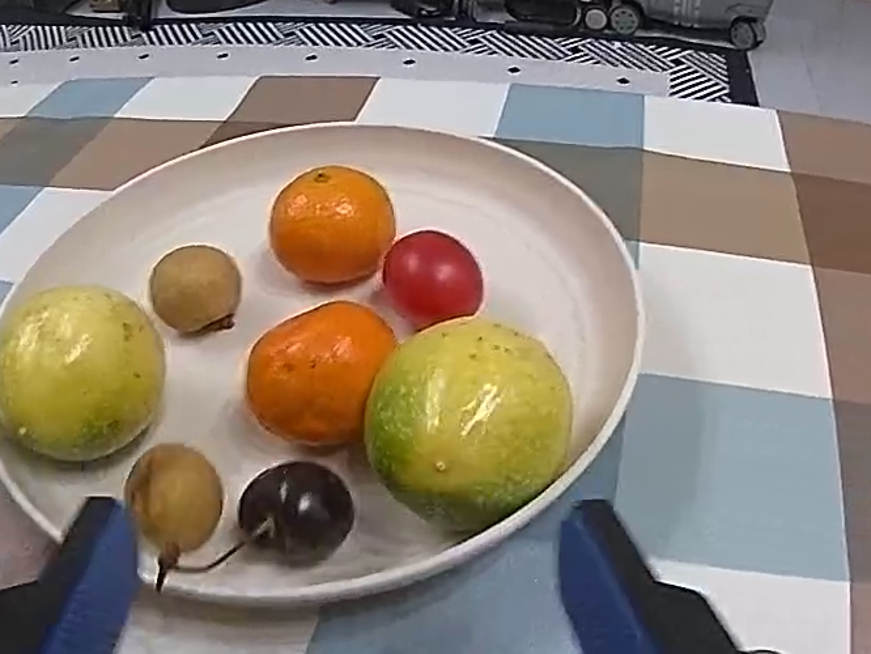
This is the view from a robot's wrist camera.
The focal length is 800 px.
Would it be wrong to deny that the dark purple fruit at (x=298, y=506) is to the left of the red tomato at (x=429, y=276), from the camera's perspective?
yes

Always grabbing the leftmost remaining item in view, which of the dark purple fruit at (x=298, y=506) or the red tomato at (x=429, y=276) gets picked second?
the red tomato

Cropping slivers off the image's lower edge, which object is lost sooner, the dark purple fruit at (x=298, y=506) or the red tomato at (x=429, y=276)?
the dark purple fruit

